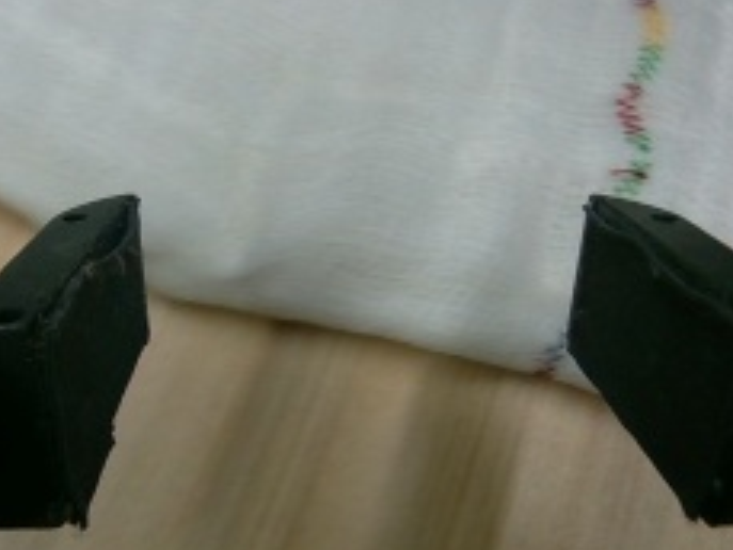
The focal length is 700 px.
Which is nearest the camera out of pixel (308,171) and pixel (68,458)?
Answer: pixel (68,458)
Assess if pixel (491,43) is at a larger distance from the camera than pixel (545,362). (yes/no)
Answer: yes
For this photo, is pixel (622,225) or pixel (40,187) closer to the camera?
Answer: pixel (622,225)
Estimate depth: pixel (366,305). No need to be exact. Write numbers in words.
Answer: thirteen centimetres
